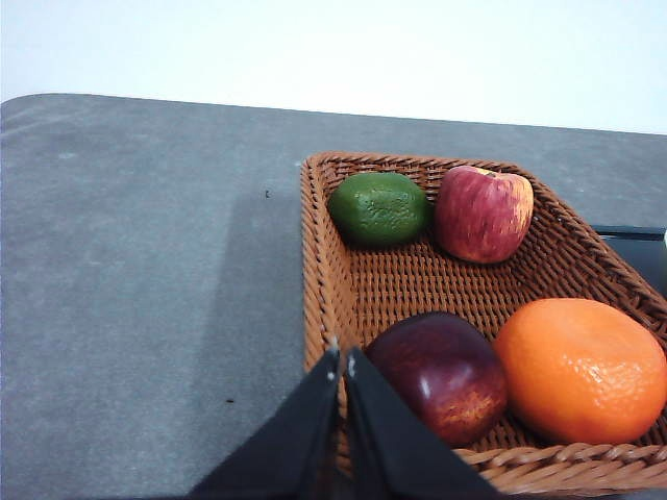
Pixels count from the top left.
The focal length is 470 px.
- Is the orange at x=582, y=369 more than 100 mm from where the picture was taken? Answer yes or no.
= Yes
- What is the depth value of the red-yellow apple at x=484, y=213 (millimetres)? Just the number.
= 332
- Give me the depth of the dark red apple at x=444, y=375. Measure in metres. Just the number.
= 0.193
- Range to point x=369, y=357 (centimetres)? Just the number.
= 21.1
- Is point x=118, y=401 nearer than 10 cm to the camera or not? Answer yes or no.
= No
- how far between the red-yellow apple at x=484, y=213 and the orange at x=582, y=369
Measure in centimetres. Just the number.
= 14.8
